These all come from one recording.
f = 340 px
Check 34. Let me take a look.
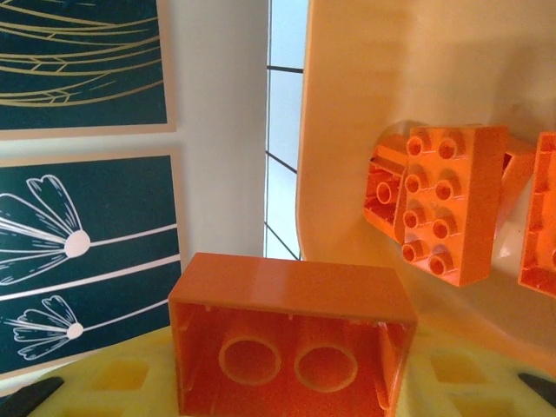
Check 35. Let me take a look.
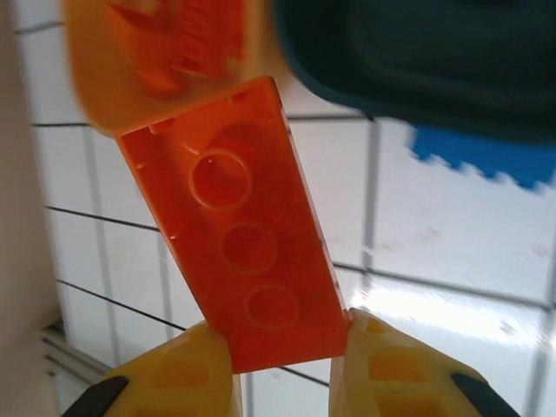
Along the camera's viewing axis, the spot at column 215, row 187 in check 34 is 49 centimetres out.
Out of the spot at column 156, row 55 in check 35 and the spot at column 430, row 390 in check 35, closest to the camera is the spot at column 430, row 390 in check 35.
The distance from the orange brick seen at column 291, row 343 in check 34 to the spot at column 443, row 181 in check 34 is 10 centimetres.
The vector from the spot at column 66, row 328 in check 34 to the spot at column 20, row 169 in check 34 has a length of 24 centimetres.
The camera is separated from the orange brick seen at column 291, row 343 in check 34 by 8 centimetres.
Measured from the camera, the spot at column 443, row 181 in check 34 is 14 centimetres away.
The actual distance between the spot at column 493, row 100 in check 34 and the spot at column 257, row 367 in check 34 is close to 16 centimetres.
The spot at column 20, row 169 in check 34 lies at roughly 40 centimetres from the camera.
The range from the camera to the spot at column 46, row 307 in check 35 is 50 centimetres.
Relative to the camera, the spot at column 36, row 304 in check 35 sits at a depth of 48 centimetres.
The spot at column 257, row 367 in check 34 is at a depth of 8 centimetres.
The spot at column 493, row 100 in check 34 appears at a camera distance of 16 centimetres.
